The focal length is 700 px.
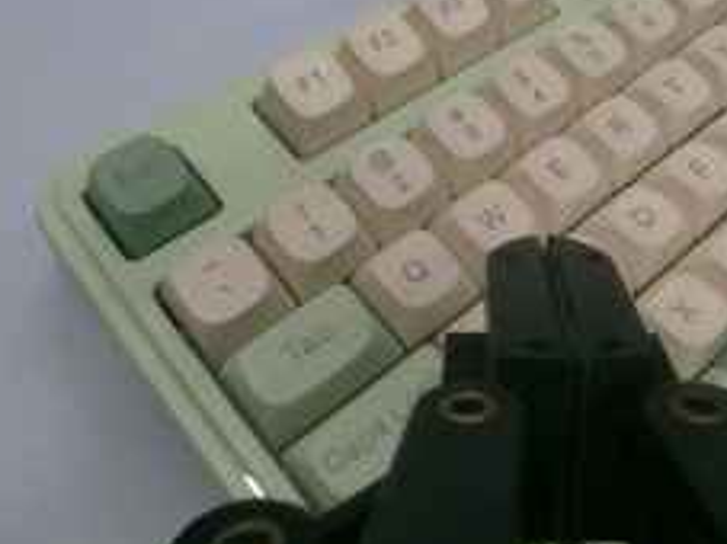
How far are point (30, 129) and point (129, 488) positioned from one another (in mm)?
104

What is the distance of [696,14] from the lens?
0.520 feet

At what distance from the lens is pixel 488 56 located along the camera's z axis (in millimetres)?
159

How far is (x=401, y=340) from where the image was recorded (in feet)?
0.414

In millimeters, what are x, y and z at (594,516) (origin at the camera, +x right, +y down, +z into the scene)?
(26, 27, 75)

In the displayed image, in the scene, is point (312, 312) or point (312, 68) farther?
point (312, 68)

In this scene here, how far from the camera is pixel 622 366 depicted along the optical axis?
0.239 feet

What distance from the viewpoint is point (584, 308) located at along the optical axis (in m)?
0.080

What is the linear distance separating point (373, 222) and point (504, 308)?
0.056 m

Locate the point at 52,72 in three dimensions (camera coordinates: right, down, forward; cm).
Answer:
(-8.5, -5.6, 20.7)

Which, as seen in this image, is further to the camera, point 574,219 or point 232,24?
point 232,24

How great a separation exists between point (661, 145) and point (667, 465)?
102mm

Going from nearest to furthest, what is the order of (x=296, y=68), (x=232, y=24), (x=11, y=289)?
(x=296, y=68), (x=11, y=289), (x=232, y=24)

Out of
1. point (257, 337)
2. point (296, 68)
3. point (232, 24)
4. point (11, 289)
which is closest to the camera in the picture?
point (257, 337)

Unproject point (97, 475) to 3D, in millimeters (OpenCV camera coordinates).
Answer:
(-51, 40, 146)

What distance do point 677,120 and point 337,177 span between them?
0.248 ft

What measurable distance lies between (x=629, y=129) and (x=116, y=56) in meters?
0.147

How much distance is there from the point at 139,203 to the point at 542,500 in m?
0.091

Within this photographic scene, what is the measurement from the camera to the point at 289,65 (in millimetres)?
146

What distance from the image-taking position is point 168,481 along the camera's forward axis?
0.474 ft

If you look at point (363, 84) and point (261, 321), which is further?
point (363, 84)

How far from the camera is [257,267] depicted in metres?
0.127

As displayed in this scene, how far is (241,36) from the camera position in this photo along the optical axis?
21.1 centimetres
